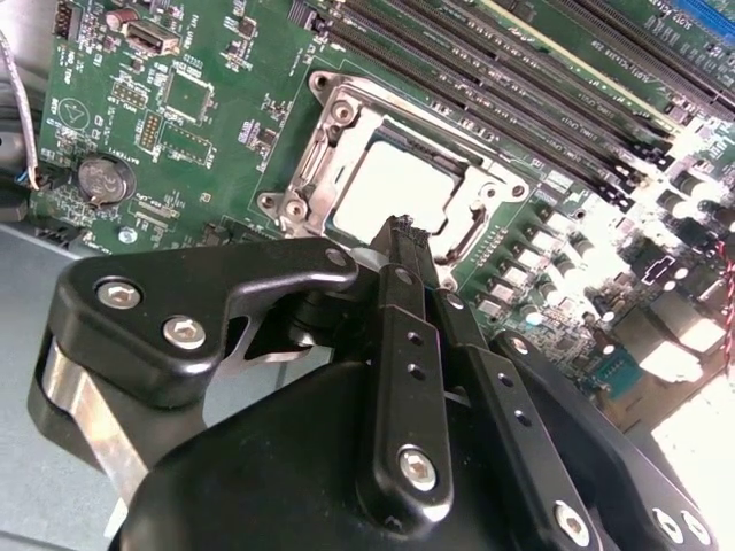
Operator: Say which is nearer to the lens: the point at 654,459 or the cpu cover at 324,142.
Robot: the cpu cover at 324,142
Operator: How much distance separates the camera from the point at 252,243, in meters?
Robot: about 0.102 meters
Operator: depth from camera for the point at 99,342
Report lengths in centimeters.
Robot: about 6.6 centimeters
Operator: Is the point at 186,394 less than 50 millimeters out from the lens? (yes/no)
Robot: no
